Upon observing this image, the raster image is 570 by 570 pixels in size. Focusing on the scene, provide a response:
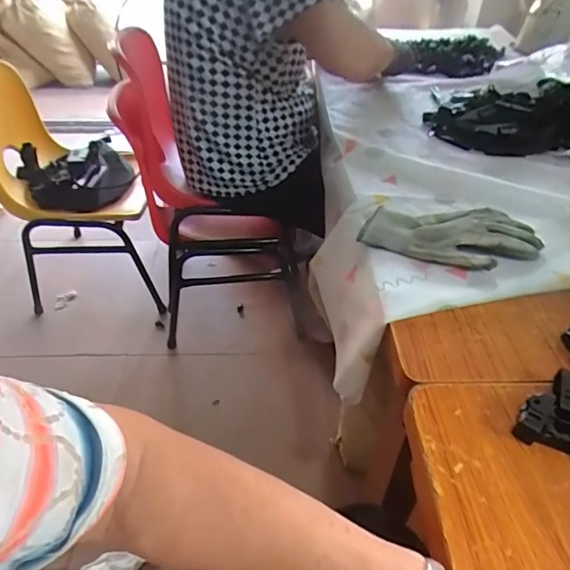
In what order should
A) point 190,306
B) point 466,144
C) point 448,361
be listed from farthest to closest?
point 190,306
point 466,144
point 448,361

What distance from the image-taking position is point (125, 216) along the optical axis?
3.634 feet

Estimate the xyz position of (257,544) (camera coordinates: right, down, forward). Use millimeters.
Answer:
(-17, 158, 288)

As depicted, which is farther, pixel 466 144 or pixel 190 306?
pixel 190 306

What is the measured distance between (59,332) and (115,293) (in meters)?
0.256

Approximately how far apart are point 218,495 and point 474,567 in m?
0.191

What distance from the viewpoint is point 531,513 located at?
14.26 inches

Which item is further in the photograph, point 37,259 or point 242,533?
point 37,259

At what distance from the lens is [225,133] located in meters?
0.903

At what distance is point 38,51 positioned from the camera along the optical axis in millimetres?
2188

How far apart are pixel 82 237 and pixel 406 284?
1.212 meters

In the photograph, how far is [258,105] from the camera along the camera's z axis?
878 millimetres

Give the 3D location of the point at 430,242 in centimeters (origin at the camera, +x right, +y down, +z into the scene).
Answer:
(17.8, -5.2, 57.7)

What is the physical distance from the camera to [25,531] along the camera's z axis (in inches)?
9.04

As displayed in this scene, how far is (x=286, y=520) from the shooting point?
0.298 metres

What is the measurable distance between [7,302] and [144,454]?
1364 mm

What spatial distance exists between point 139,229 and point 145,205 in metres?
0.280

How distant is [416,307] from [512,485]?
7.87 inches

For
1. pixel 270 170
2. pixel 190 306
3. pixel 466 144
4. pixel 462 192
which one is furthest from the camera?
pixel 190 306

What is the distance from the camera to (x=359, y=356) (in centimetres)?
54.6

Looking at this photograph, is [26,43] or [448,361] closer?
[448,361]

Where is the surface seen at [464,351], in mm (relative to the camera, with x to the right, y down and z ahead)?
(180, 67, 475)

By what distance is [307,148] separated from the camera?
977 mm
